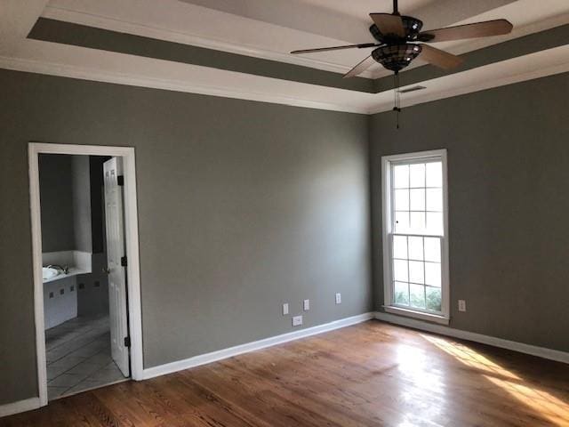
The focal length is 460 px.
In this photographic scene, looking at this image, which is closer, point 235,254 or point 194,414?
point 194,414

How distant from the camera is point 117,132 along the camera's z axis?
3959 mm

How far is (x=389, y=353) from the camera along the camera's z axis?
15.0 ft

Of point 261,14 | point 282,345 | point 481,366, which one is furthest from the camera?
point 282,345

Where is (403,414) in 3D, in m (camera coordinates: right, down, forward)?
(0.84, 1.43, 3.27)

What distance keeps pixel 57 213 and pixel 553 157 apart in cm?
644

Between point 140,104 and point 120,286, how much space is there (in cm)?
164

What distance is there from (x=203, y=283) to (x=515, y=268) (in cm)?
303

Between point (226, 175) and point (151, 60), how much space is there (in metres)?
1.39

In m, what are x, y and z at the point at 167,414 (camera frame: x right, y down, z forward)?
(-0.87, 1.49, 3.43)

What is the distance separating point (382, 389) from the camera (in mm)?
3727

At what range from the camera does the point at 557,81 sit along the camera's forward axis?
4.12 meters

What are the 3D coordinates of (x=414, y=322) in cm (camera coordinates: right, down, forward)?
(152, 127, 541)

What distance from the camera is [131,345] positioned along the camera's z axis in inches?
161

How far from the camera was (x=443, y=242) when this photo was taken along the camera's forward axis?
509 centimetres

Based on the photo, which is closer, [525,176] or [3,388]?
[3,388]

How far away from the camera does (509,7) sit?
3184 millimetres

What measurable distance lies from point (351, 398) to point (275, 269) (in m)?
1.75

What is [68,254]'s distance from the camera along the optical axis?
700 cm

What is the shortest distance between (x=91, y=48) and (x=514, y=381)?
13.7 feet

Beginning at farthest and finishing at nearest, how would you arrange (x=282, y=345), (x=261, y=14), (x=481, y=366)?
(x=282, y=345)
(x=481, y=366)
(x=261, y=14)

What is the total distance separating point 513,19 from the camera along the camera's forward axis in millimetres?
3398

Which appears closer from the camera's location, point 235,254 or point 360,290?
point 235,254
